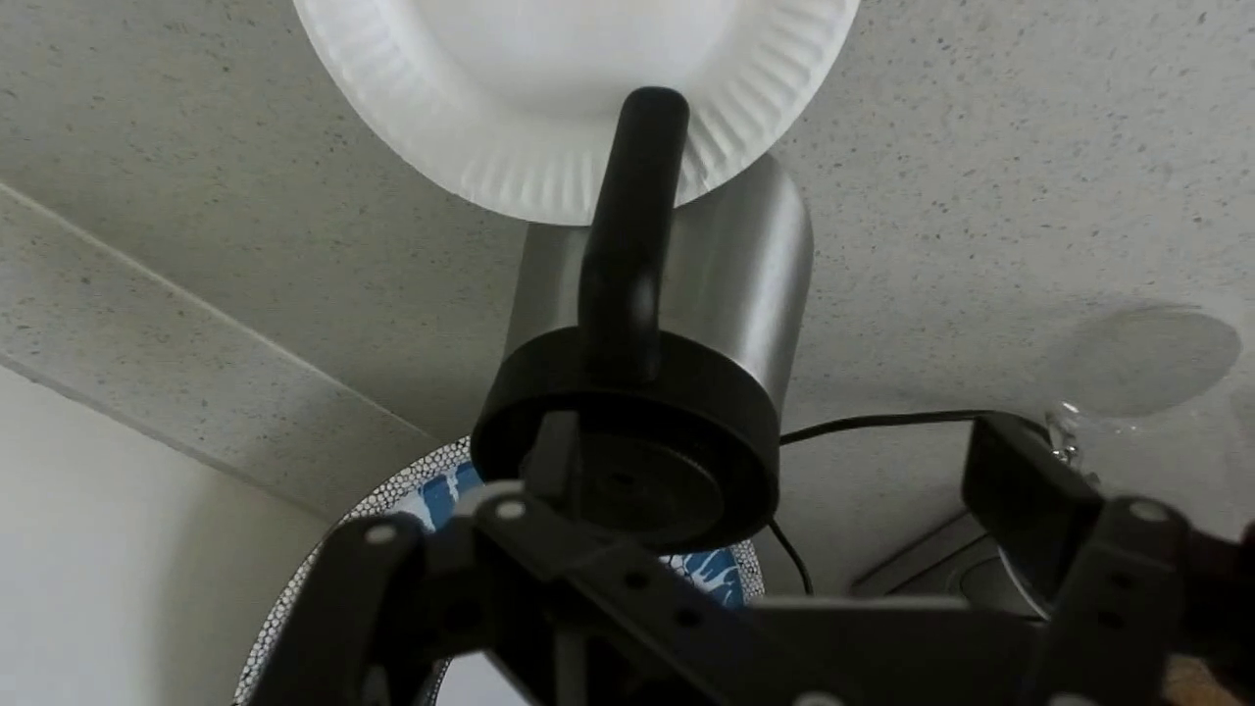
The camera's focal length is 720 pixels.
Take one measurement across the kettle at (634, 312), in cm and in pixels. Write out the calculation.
Real size ≈ 13.2 cm
Opposite edges: (517, 281), (794, 356)
Size in pixels = √((794 − 517)² + (356 − 281)²) = 287 px
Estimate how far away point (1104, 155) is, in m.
0.342
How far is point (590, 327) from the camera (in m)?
0.250
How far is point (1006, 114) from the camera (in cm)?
33.5
